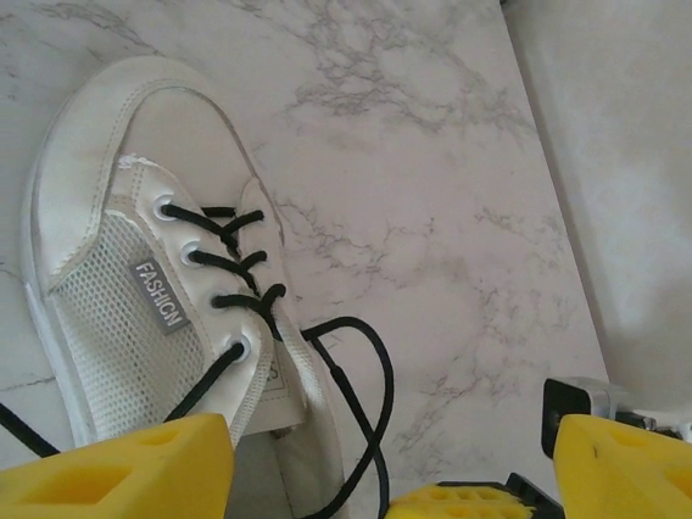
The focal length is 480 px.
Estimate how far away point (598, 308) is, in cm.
61.3
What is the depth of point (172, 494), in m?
0.072
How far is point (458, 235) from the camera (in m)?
0.397
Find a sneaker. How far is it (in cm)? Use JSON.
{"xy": [158, 285], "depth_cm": 15.9}
